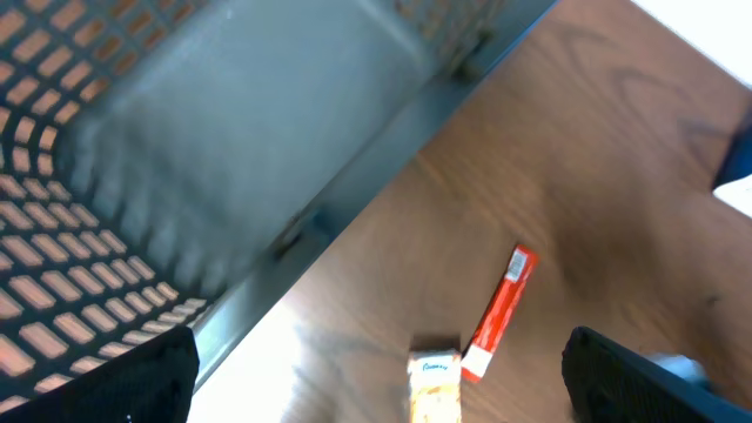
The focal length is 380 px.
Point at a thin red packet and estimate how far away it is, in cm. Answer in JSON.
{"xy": [484, 344], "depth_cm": 42.1}
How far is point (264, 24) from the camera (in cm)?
42.8
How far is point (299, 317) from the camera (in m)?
0.409
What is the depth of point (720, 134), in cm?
48.0
